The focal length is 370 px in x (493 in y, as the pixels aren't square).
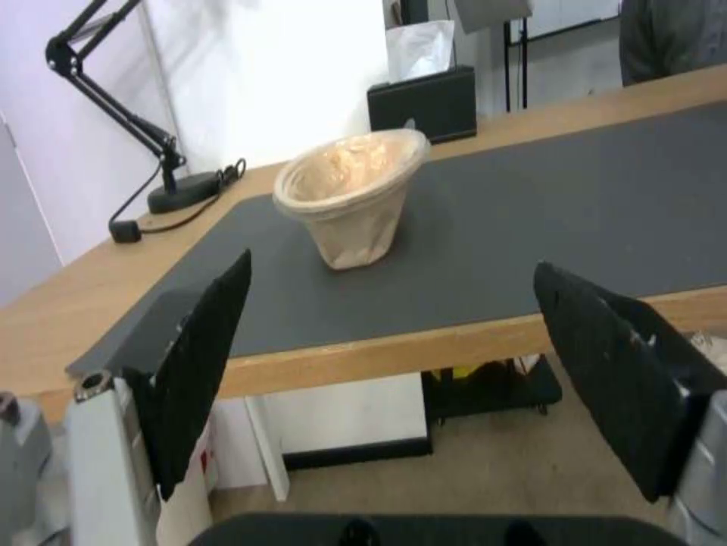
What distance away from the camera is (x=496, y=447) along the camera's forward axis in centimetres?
116.4

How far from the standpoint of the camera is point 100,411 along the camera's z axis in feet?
0.226

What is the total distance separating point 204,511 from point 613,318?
121.1cm

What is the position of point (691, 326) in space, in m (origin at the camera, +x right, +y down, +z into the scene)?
(0.217, 0.025, 0.241)

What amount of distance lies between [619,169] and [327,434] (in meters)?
1.010

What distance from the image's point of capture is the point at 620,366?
0.085 m

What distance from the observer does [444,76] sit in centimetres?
66.5

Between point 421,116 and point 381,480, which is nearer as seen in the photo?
point 421,116

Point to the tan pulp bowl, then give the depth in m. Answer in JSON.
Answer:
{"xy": [353, 193], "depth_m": 0.285}

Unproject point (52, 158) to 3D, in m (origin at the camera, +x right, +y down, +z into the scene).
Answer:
(-0.787, -0.223, 0.922)

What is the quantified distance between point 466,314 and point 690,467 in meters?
0.197

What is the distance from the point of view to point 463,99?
0.673 metres

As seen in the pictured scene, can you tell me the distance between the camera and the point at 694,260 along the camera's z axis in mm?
260

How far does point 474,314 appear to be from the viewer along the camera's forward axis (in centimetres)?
26.7

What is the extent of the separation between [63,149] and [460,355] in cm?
108.4

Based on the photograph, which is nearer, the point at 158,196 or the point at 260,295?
the point at 260,295

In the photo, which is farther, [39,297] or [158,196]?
[158,196]

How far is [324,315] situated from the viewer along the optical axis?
1.008 ft
